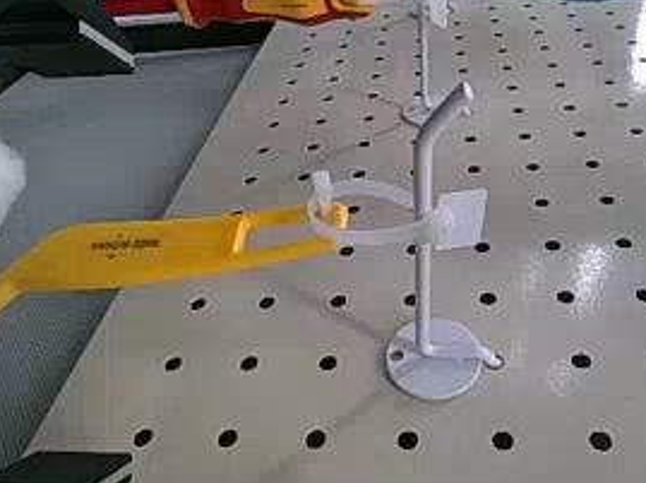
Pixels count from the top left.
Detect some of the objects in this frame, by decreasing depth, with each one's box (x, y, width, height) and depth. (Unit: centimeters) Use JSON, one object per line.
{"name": "white zip tie", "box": [307, 171, 149, 74], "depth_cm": 13.0}
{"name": "white metal hook", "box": [413, 82, 60, 274], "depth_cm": 10.9}

